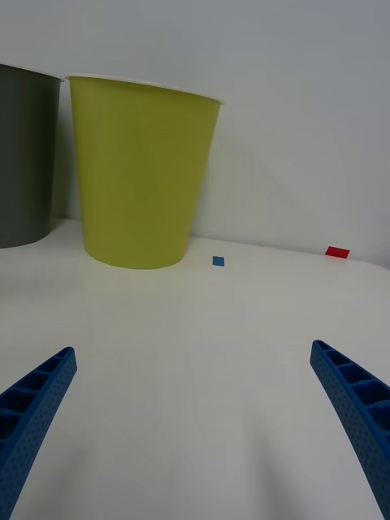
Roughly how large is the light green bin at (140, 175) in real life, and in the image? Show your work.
Actual span ≈ 22.8 cm
Edge pixels: (112, 264), (145, 85)
Span in the image = √((145 − 112)² + (264 − 85)²) = 182 px
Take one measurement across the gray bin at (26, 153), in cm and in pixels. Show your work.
Actual span ≈ 22.4 cm
Edge pixels: (30, 71), (30, 242)
Span in the image = 242 − 71 = 171 px
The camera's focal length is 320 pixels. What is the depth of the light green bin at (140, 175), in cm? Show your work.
Distance from the camera = focal length × actual span ÷ span in the image = 320 × 22.8 ÷ 182 = 40.1 cm
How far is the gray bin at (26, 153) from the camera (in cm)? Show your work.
Distance from the camera = focal length × actual span ÷ span in the image = 320 × 22.4 ÷ 171 = 41.9 cm
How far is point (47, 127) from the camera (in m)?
0.427
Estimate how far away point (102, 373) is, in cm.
26.0
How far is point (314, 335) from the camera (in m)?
0.357
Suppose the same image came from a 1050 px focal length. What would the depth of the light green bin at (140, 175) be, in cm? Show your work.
Distance from the camera = focal length × actual span ÷ span in the image = 1050 × 22.8 ÷ 182 = 131.5 cm
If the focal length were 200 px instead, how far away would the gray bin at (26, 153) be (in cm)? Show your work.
Distance from the camera = focal length × actual span ÷ span in the image = 200 × 22.4 ÷ 171 = 26.2 cm
